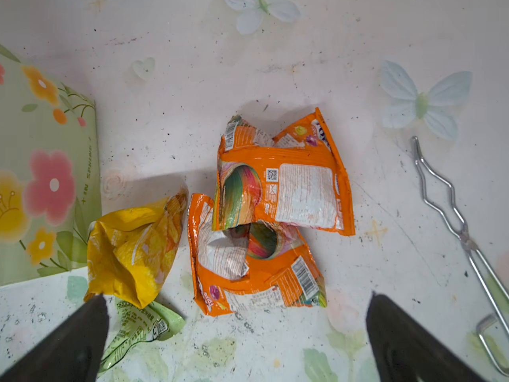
<question>From the wrist camera view, how far is the bright green packet located at x=154, y=323 from the fingertips in millimetres? A rough figure will do. Return JSON.</question>
<answer>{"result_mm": 246}</answer>
<question>How far ahead of the fingertips, along the approach axis, is the yellow packet located at x=132, y=244 in millimetres? A rough figure will do. Return JSON.</question>
<answer>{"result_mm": 123}</answer>
<question>Which way should I jog the tool to line it up with the yellow packet located at x=132, y=244, left or right? Return JSON.</question>
<answer>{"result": "left"}</answer>
